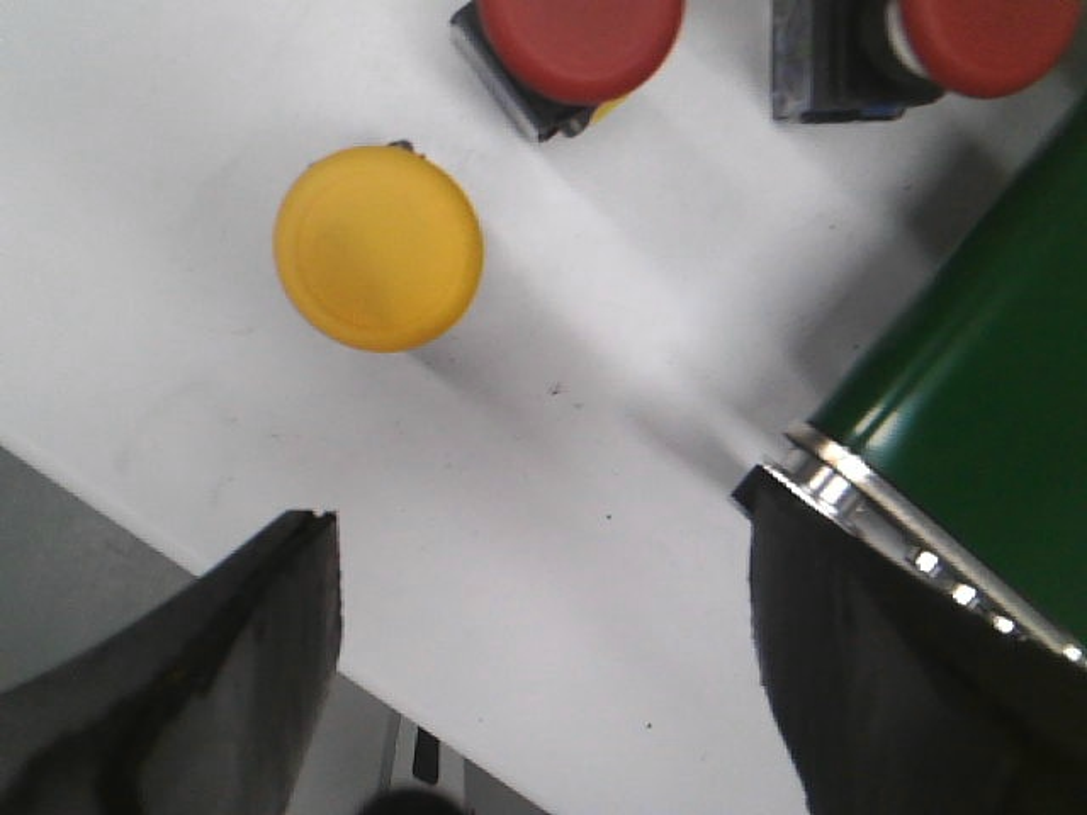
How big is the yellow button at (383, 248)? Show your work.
True size ≈ 3.8 cm
Opposite edges: (275, 248), (483, 248)
Apparent size = 483 - 275 = 208 px
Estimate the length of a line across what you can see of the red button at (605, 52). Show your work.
True size ≈ 3.2 cm
Opposite edges: (496, 52), (668, 52)
Apparent size = 668 - 496 = 172 px
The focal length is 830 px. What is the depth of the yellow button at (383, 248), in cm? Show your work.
Distance = focal length * true size / apparent size = 830 * 3.8 / 208 = 15.2 cm
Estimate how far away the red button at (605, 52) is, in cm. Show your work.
Distance = focal length * true size / apparent size = 830 * 3.2 / 172 = 15.4 cm
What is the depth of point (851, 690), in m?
0.090
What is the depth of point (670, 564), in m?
0.256
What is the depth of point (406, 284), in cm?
15.5
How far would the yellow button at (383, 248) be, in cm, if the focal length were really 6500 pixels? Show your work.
Distance = focal length * true size / apparent size = 6500 * 3.8 / 208 = 118.8 cm
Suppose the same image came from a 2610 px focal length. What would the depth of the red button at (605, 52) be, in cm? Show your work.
Distance = focal length * true size / apparent size = 2610 * 3.2 / 172 = 48.6 cm
